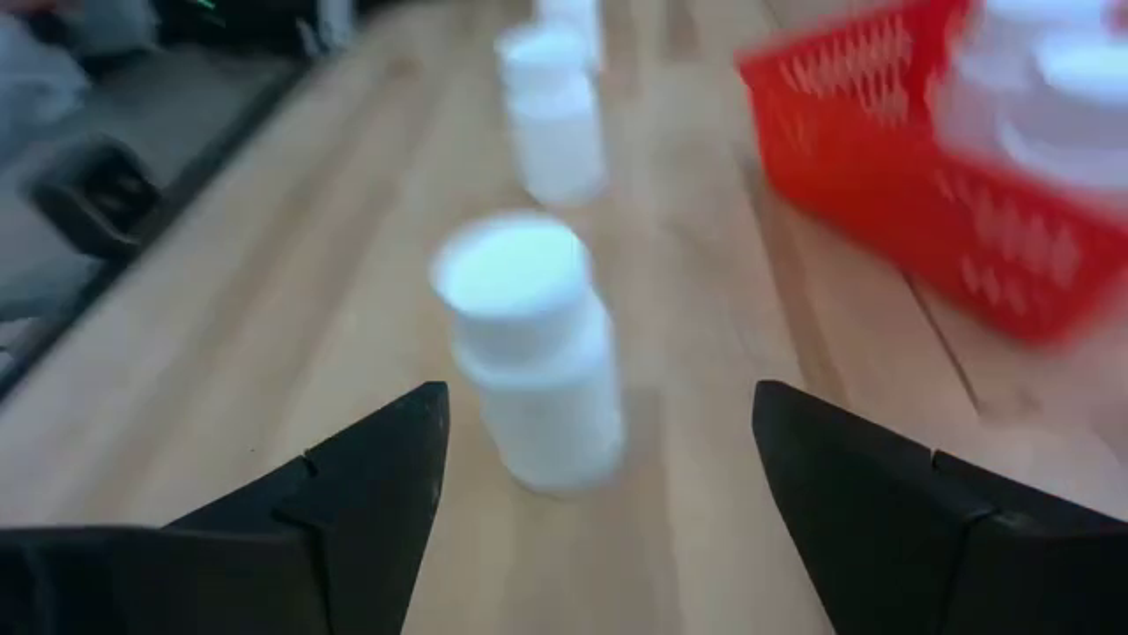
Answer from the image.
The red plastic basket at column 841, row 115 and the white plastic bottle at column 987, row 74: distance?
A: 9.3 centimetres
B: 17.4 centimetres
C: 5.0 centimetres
C
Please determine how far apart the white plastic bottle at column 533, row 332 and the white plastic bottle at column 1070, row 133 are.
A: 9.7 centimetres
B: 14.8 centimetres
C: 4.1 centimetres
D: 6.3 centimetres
B
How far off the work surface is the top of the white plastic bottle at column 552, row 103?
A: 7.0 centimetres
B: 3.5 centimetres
A
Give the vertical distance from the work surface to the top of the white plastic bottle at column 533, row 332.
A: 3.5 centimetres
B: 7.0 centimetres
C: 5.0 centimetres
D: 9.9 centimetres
B
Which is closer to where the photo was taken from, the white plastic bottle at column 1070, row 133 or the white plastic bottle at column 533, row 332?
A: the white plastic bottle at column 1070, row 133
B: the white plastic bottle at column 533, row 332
B
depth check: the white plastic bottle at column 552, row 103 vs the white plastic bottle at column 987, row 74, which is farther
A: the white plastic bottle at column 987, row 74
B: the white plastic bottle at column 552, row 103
B
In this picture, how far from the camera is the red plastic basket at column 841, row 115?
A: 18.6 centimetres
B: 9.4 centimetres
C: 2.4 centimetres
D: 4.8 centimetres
A
